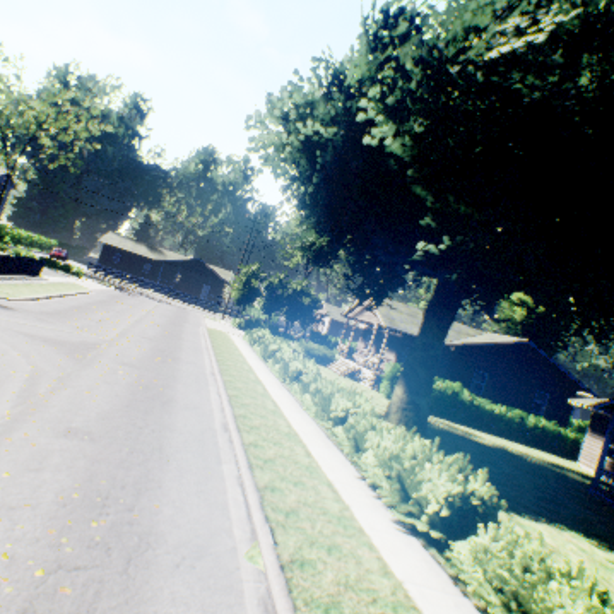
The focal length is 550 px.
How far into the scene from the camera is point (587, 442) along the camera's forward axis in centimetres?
3440

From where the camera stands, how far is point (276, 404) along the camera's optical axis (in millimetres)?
19183

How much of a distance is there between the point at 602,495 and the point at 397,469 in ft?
53.0

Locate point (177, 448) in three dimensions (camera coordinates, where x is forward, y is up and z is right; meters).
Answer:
(10.95, -2.81, -2.62)

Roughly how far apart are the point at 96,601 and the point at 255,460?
6292 millimetres

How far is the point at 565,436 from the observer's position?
37.0 meters

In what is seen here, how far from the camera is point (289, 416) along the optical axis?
705 inches

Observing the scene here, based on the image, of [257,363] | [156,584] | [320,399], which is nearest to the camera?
[156,584]

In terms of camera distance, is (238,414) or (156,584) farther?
(238,414)

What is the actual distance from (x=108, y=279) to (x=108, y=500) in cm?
6344

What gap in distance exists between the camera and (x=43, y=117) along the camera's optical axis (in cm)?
6514

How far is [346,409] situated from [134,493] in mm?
9767

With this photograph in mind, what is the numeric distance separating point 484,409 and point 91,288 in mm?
30908

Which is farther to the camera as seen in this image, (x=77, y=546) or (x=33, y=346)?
(x=33, y=346)

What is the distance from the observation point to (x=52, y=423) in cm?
981

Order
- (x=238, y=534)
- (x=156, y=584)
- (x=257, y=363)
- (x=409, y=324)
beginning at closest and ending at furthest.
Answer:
(x=156, y=584), (x=238, y=534), (x=257, y=363), (x=409, y=324)

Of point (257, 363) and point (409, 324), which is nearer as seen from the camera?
point (257, 363)

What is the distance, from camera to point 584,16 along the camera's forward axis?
1461 centimetres

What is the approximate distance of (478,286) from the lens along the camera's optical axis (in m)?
19.3

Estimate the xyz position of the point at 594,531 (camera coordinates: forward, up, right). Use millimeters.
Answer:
(17182, -6547, 8394)

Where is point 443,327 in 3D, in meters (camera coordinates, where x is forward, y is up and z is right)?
(25.14, -0.86, 6.06)

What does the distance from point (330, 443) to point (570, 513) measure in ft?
28.1

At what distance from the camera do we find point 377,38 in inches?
609
